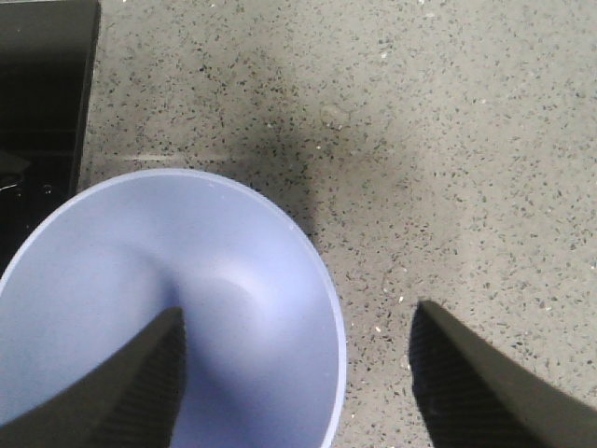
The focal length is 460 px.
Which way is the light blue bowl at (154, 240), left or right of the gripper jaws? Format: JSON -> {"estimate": "left"}
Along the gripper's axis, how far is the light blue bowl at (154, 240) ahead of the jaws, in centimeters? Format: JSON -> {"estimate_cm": 10.1}
